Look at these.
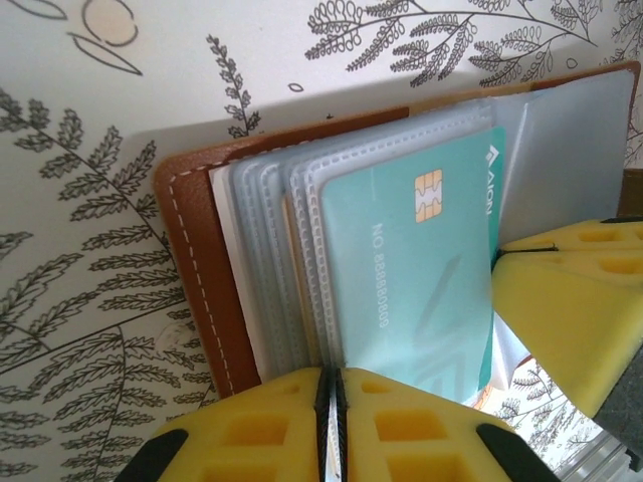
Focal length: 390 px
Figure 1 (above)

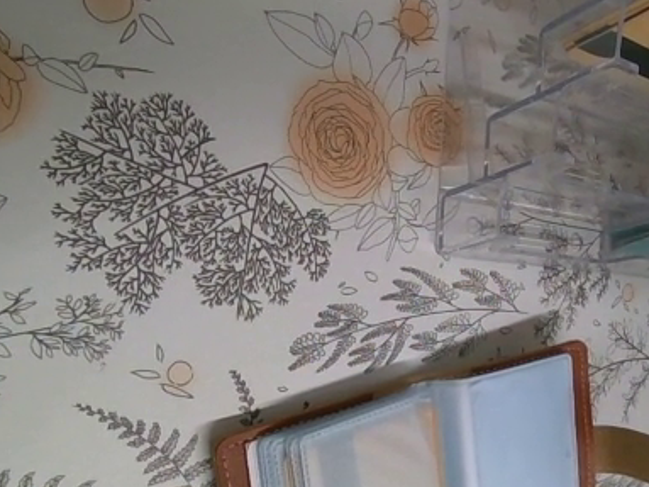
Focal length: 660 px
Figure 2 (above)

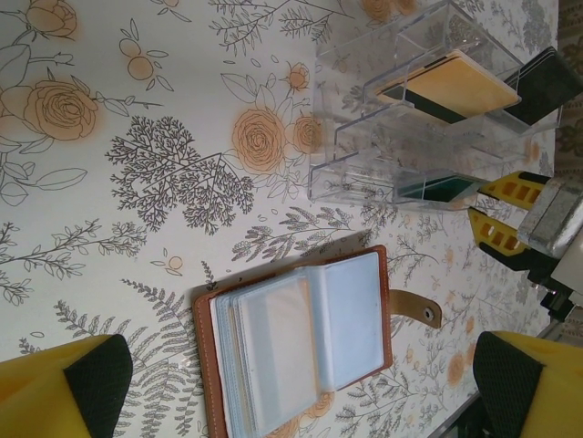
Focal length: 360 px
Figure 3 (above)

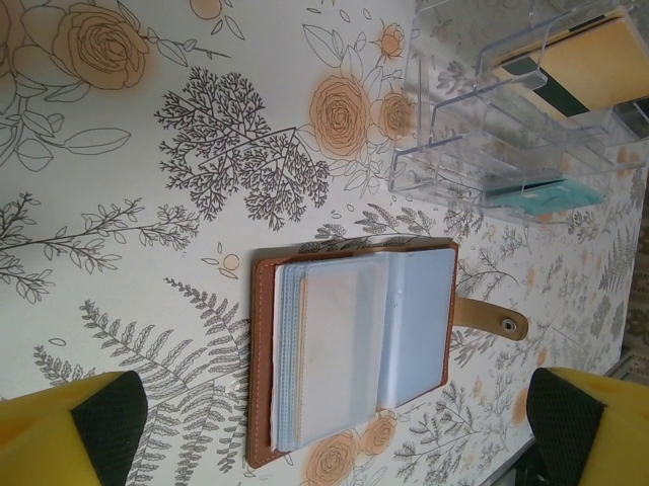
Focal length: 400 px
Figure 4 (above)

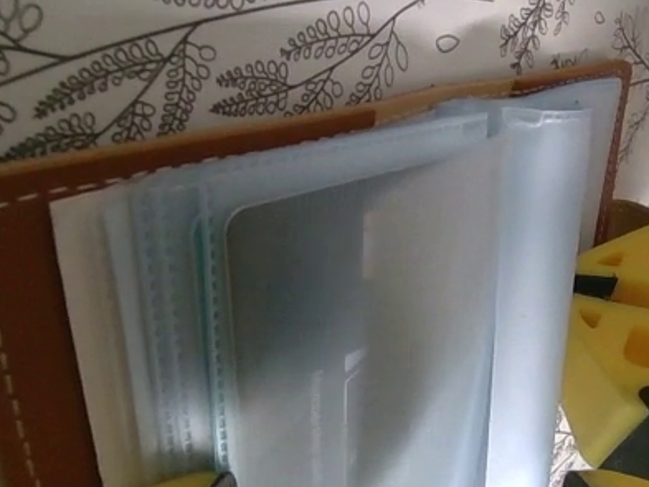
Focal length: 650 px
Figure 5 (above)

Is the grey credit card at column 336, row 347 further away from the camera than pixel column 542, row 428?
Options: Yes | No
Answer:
No
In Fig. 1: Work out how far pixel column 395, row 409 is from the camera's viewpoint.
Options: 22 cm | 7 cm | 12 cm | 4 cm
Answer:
7 cm
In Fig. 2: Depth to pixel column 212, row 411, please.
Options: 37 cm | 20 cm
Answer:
20 cm
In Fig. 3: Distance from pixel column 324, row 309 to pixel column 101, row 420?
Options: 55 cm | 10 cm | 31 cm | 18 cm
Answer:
18 cm
